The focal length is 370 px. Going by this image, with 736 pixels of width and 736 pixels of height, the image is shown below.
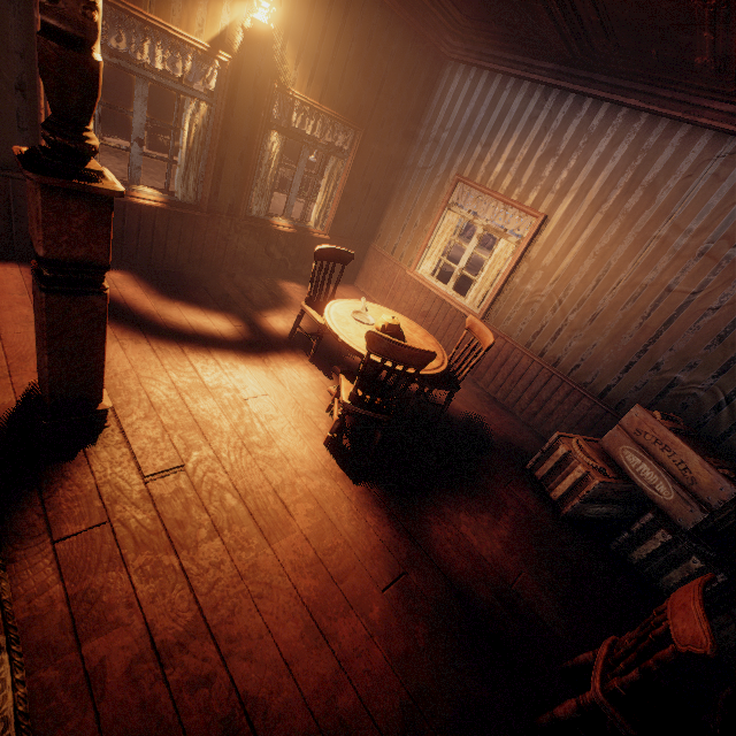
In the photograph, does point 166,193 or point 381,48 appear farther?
point 381,48

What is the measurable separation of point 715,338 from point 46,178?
560cm

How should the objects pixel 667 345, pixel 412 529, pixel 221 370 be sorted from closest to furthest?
pixel 412 529, pixel 221 370, pixel 667 345

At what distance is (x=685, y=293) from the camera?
4012 mm

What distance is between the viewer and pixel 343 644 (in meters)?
2.09

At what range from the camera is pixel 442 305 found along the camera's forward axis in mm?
6008

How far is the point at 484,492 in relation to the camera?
3676 mm

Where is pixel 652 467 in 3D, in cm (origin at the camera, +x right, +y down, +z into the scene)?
(275, 96, 356)

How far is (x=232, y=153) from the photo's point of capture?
446cm

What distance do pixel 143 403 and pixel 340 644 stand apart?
7.25 feet

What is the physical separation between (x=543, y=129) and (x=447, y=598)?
5460 mm

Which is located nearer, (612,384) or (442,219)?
(612,384)

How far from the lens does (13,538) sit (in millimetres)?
1891

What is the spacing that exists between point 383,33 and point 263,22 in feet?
6.08

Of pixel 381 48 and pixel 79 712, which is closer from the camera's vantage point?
pixel 79 712

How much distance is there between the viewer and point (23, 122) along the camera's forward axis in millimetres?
3229

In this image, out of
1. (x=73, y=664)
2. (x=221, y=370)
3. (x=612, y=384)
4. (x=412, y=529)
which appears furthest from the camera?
(x=612, y=384)

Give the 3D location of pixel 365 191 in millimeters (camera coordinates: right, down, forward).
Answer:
(-48, -2927, 6102)

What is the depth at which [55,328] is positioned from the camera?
204 centimetres

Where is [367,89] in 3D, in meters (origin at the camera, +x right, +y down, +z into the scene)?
(-0.01, -3.82, 5.04)

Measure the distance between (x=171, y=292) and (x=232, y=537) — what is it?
10.5 ft

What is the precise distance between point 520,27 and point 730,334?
3.99m

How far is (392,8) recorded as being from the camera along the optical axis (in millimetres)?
4598
